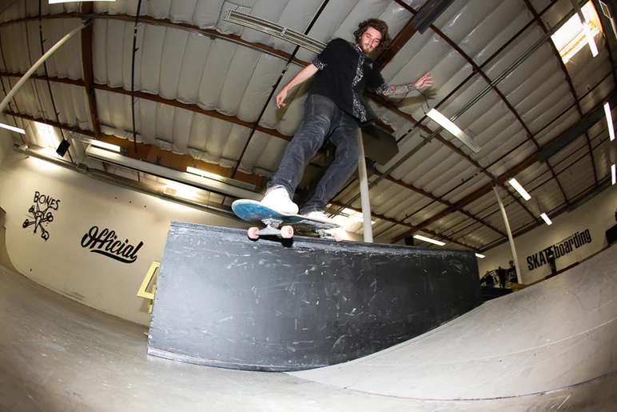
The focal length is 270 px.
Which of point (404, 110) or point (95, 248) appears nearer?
point (404, 110)

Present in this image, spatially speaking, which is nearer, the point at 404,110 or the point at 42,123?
the point at 404,110

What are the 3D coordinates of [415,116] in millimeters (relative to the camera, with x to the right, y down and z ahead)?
(2238, -1863, 5664)

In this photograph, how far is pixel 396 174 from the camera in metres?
7.60

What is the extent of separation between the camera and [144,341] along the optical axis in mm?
1749

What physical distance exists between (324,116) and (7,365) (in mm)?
1905

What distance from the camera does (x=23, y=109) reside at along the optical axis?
22.3 feet

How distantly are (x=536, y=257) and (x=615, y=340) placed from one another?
14144 mm

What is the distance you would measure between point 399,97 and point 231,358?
17.6 feet

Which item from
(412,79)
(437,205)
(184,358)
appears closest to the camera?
(184,358)

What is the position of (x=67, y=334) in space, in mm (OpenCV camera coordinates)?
(-938, 498, 1059)

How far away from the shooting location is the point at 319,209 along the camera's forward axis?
2.04 metres

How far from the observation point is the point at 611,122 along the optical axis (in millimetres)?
6285

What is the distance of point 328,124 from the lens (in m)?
2.01

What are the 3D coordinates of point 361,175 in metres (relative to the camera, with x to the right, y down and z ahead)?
(0.88, -0.50, 4.50)

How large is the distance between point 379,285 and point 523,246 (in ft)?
46.0

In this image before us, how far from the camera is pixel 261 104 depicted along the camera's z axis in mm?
5465

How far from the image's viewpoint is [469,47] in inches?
182

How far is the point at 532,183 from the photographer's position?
8531 millimetres

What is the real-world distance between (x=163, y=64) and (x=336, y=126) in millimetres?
4541

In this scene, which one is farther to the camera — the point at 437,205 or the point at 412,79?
the point at 437,205

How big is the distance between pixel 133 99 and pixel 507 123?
828cm

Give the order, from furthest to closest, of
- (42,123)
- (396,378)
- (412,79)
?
1. (42,123)
2. (412,79)
3. (396,378)
